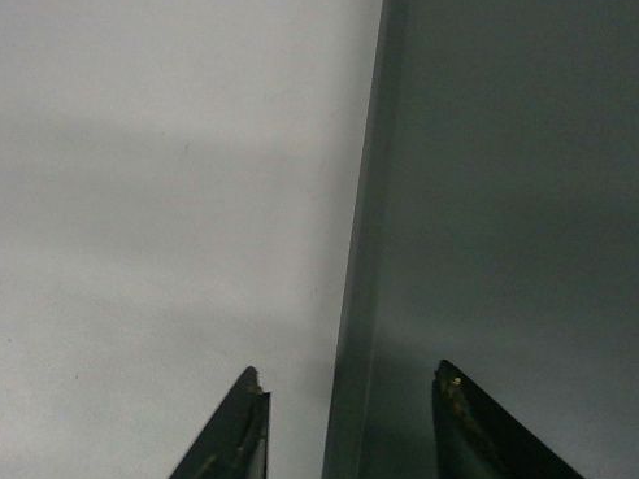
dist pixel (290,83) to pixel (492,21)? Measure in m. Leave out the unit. 0.062
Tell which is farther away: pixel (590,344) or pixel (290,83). pixel (290,83)
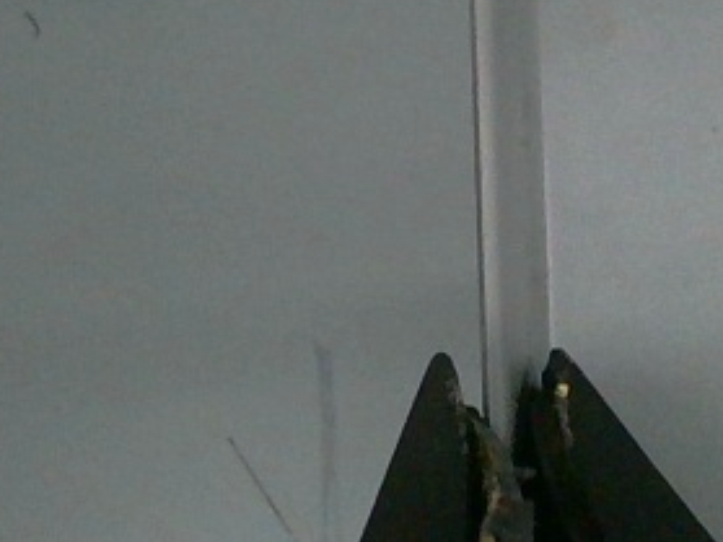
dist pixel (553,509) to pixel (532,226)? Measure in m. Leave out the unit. 0.024
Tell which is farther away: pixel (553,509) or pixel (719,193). pixel (719,193)
